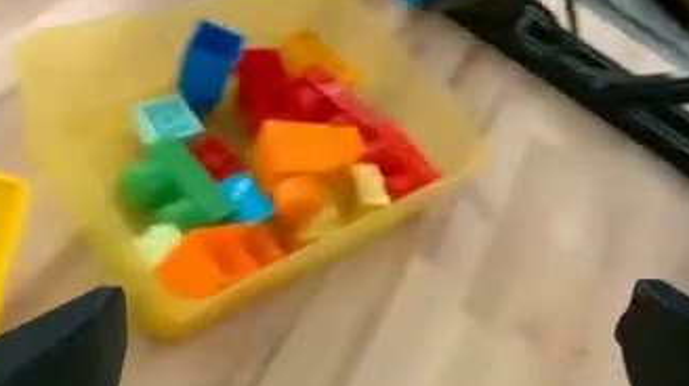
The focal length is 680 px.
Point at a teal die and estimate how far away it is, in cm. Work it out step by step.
Location: (164, 116)
Edge pixels: (135, 127), (192, 113)
Size in the image = sqrt((192 - 135)^2 + (127 - 113)^2) = 59 px
Actual size: about 3.6 cm
Distance = focal length * actual size / size in the image = 680 * 3.6 / 59 = 41.5 cm
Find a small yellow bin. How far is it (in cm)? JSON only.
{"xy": [99, 68], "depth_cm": 42.6}
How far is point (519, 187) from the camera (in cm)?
54.9
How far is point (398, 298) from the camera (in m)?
0.440
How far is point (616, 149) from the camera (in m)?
0.629
